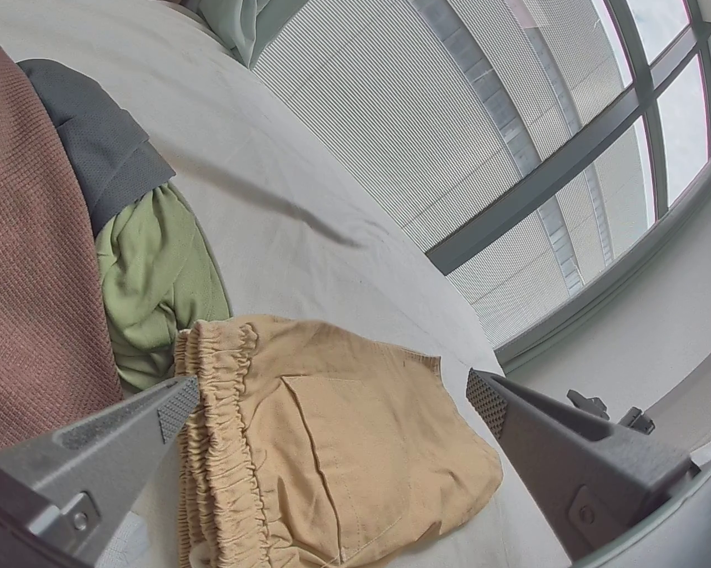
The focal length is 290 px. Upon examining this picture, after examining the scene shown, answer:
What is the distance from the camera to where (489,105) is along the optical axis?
3.386 feet

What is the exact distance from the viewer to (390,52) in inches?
33.15

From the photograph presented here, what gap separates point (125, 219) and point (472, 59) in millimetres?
1301

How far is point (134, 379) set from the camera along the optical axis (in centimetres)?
12.8

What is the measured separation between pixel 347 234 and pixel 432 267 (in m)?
0.81

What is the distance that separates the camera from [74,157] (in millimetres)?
103

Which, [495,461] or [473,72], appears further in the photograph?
[473,72]

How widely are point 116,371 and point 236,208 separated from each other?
0.725 ft

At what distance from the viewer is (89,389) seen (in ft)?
0.32

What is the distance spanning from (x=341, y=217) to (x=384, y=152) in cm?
67.6

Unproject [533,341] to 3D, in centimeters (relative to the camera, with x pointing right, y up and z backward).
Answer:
(124.7, -43.4, -187.8)

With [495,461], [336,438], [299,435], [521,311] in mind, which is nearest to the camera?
[299,435]

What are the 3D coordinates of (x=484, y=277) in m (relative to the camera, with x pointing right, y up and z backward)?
(0.728, 0.024, -1.570)

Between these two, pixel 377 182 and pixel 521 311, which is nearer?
pixel 377 182

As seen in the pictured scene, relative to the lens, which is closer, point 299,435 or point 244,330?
point 244,330

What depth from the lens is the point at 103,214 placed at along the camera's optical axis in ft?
0.39

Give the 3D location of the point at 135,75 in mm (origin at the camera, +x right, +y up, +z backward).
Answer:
(-270, 249, -230)

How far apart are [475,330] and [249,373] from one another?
4.158 ft

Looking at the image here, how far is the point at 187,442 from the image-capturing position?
0.11m

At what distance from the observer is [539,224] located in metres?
1.40

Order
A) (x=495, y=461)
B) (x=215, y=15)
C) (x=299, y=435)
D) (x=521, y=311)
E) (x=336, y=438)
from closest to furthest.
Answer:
(x=299, y=435) → (x=336, y=438) → (x=495, y=461) → (x=215, y=15) → (x=521, y=311)

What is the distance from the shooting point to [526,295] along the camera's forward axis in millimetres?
1723

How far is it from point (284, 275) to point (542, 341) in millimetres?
2142
